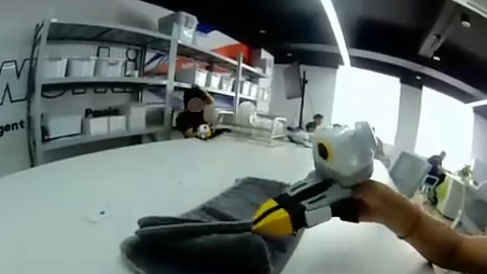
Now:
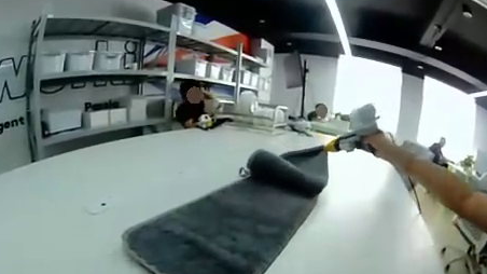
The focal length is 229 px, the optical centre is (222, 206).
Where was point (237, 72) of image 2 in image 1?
[237, 82]
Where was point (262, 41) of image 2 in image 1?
[262, 51]
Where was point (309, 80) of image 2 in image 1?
[308, 91]
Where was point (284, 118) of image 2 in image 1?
[283, 129]
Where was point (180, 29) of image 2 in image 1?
[181, 38]
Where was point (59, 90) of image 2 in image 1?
[60, 95]
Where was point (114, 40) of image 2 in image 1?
[116, 47]
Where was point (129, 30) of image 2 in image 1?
[131, 37]
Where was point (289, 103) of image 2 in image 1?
[287, 113]
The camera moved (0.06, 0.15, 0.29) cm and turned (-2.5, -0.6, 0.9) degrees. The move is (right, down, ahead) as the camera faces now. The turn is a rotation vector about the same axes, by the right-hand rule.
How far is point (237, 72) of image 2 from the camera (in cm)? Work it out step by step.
Match in image 1: (237, 82)
Lens distortion: too large to triangulate
Depth by eye: about 331.1 cm
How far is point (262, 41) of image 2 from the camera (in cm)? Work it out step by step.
Match in image 1: (262, 51)
Lens distortion: too large to triangulate
Depth by eye: about 433.7 cm
